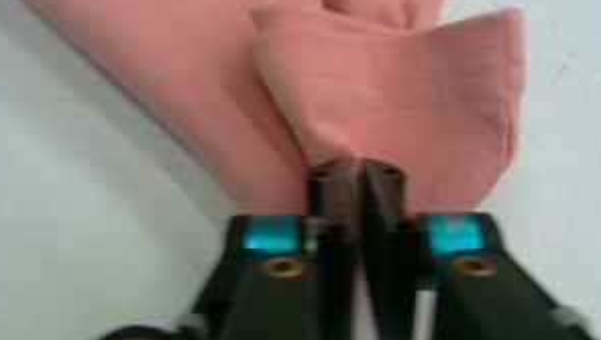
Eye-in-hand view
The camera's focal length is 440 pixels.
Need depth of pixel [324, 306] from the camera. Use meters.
0.080
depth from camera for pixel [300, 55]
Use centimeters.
13.4
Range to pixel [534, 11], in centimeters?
20.0
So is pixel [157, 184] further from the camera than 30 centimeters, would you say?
no
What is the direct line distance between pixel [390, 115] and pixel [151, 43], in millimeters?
86
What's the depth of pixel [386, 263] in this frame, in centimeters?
7.9
